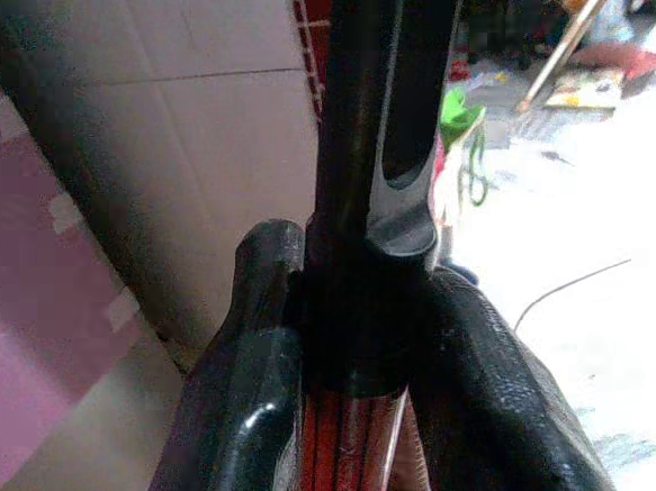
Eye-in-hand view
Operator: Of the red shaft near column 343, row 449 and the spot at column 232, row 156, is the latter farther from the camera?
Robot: Yes
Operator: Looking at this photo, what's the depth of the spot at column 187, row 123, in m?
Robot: 0.511 metres
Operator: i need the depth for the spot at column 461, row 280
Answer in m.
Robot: 0.081 metres
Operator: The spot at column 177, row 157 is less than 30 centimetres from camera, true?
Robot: No
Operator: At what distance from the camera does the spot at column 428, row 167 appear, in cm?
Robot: 7.1 centimetres
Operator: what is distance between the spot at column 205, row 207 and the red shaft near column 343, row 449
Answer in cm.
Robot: 52.8 centimetres
